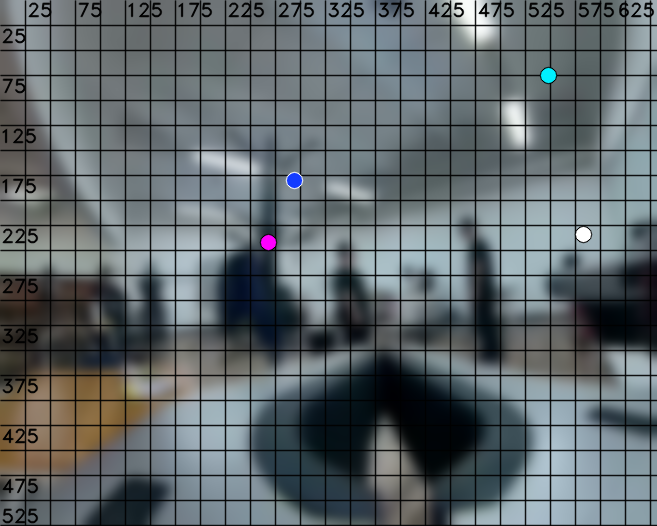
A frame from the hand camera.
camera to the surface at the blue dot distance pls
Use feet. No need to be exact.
17 feet
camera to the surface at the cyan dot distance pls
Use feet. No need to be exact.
5 feet
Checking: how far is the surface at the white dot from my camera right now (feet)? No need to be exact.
8 feet
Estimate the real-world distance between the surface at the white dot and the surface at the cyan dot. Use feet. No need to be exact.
9 feet
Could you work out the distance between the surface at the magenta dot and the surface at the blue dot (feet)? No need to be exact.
16 feet
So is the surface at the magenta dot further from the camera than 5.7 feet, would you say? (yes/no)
No
